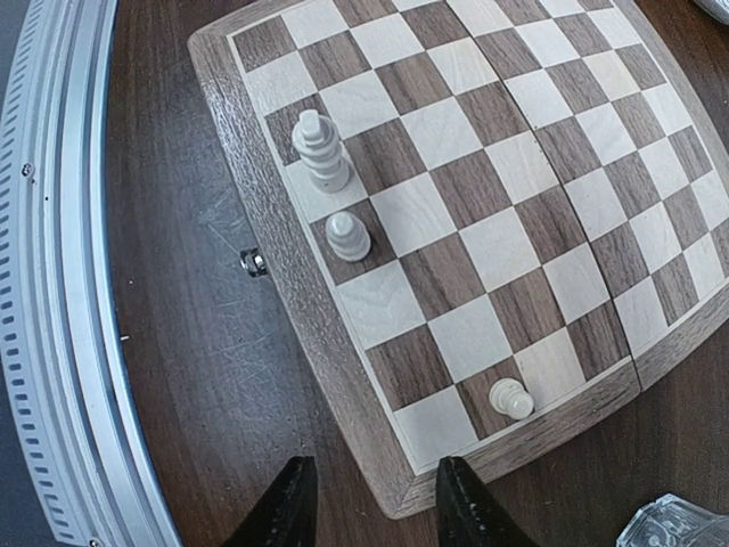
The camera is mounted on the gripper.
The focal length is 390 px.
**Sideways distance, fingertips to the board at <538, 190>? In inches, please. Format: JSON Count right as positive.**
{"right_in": 3.0}

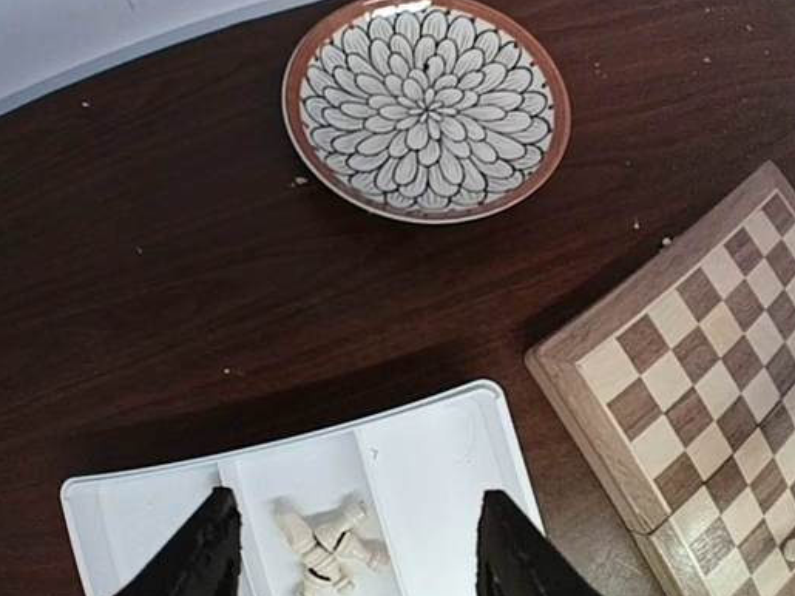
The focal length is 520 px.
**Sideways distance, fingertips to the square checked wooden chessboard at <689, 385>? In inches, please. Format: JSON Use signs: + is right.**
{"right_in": 8.5}

